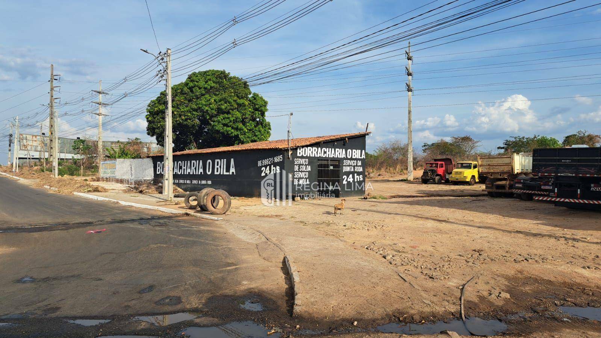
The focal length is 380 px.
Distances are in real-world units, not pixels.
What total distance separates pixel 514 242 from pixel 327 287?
19.9ft

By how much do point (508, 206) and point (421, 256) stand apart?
1159cm

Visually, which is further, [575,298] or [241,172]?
[241,172]

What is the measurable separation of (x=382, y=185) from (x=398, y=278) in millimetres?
28697

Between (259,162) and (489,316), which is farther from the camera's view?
(259,162)

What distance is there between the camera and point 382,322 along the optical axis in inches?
190

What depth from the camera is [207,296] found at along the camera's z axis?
5.83 m

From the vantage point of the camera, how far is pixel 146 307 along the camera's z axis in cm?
534

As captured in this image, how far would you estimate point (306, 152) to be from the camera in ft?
73.3

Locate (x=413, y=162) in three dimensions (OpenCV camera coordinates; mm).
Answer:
(16852, -1011, 56844)

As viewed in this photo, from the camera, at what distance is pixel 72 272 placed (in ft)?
23.5

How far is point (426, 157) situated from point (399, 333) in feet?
183

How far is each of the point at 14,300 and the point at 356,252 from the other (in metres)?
6.23

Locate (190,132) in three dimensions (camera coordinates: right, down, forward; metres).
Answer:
(-12.05, -4.04, 41.75)

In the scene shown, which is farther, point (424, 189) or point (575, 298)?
point (424, 189)

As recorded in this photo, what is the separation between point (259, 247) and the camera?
31.3ft

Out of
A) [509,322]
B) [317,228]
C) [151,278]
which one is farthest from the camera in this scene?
[317,228]

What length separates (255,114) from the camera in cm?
4362

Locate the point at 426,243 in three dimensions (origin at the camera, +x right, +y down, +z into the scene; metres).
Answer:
(3.14, 1.86, 9.51)

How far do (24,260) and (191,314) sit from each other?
5.40 m

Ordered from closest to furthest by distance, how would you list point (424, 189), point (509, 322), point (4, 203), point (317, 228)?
point (509, 322) → point (317, 228) → point (4, 203) → point (424, 189)

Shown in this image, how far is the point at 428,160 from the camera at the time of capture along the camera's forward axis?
55.2 meters

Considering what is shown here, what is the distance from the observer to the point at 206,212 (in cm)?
1661
